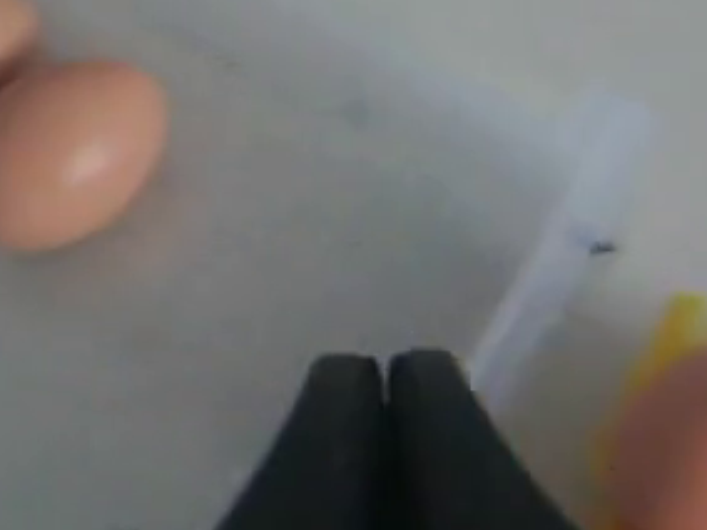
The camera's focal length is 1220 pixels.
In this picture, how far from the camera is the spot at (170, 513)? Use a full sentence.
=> In camera coordinates, the spot at (170, 513) has a depth of 31.6 cm.
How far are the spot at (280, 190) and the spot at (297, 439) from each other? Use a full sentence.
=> The distance separating the spot at (280, 190) and the spot at (297, 439) is roughly 24.8 cm.
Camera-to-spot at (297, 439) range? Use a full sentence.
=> The image puts the spot at (297, 439) at a depth of 10.0 cm.
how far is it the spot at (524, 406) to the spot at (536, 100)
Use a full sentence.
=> Going straight from the spot at (524, 406) to the spot at (536, 100) covers 9.0 cm.
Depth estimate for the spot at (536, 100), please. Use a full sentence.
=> The spot at (536, 100) lies at roughly 35.5 cm from the camera.
